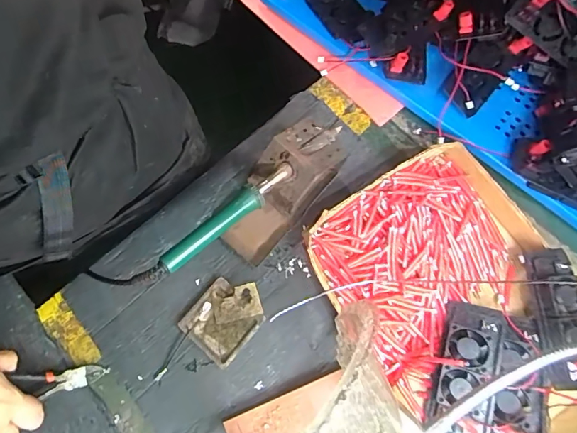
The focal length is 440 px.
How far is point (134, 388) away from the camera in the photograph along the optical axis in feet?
1.555

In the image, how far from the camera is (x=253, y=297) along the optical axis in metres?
0.491

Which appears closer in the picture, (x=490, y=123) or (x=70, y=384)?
(x=70, y=384)

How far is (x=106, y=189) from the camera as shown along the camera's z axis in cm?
39.0

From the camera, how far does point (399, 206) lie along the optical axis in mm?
529

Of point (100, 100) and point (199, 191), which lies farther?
point (199, 191)

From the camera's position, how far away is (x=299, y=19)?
610 millimetres

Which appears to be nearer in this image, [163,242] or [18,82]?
[18,82]

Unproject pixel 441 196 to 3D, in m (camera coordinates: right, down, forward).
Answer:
(0.178, -0.026, 0.546)

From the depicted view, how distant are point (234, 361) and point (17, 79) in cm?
36.4

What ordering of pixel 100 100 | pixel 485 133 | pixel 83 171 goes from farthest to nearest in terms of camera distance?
pixel 485 133 > pixel 83 171 > pixel 100 100

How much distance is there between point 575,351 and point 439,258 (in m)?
0.154

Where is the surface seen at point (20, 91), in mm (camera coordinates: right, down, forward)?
(-173, -81, 257)

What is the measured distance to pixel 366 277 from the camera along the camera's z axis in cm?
51.8

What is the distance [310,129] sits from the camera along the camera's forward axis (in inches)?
20.37

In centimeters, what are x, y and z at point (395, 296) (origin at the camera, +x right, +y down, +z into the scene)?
(11.4, 8.5, 51.1)

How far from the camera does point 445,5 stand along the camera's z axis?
0.574 meters

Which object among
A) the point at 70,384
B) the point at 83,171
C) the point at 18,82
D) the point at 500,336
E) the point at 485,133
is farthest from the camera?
the point at 485,133

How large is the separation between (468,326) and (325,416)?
25.7 cm

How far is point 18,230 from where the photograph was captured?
13.85 inches

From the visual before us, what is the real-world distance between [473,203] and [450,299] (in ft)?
0.396

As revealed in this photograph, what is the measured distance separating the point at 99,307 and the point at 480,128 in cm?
52.6

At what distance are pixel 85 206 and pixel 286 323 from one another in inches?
10.18
